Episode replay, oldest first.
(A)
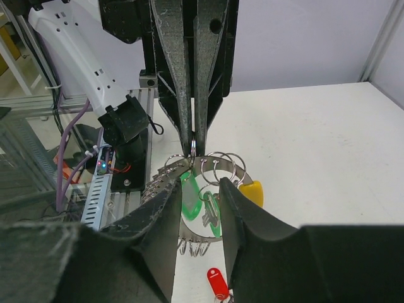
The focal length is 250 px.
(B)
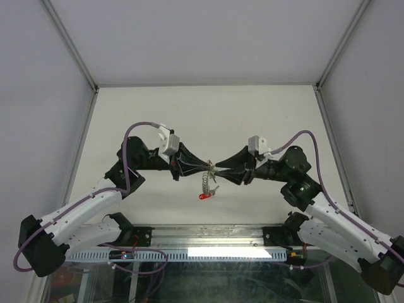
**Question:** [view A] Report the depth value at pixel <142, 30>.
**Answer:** Approx. 0.182 meters.

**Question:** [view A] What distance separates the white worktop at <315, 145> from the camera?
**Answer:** Approx. 0.589 meters.

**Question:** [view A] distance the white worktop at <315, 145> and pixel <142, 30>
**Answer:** Approx. 0.521 meters.

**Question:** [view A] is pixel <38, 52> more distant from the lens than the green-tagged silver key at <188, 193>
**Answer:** Yes.

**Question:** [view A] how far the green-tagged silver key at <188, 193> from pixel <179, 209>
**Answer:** Approx. 0.033 meters.

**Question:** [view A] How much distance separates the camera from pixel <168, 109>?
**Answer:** Approx. 0.189 meters.

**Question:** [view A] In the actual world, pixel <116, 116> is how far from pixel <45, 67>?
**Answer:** Approx. 0.402 meters.

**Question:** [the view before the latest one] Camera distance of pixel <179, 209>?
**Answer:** Approx. 0.129 meters.

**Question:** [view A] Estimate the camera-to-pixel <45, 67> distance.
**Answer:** Approx. 0.681 meters.

